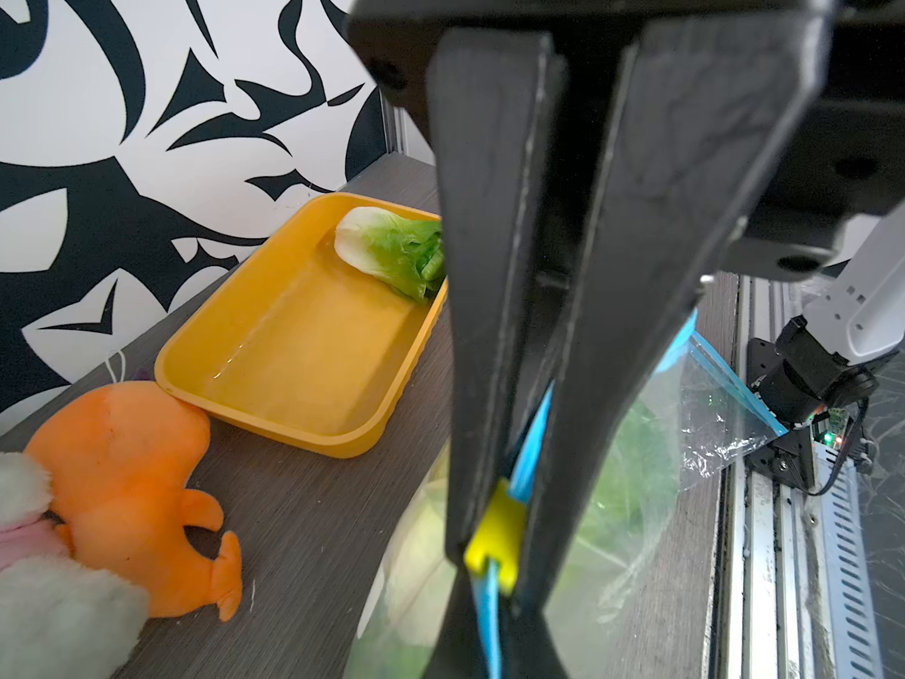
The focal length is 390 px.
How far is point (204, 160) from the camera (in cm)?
51.6
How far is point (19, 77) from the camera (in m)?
0.350
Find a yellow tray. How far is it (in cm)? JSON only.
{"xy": [296, 350], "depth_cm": 49.1}
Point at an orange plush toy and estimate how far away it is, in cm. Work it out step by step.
Position in the image: (120, 448)
Edge pixels: (105, 387), (162, 616)
Apparent size = √((162 − 105)² + (616 − 387)²) = 236 px
Physical size ≈ 18.2 cm
Depth = focal length × physical size ÷ apparent size = 390 × 18.2 ÷ 236 = 30.1 cm
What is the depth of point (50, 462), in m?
0.304
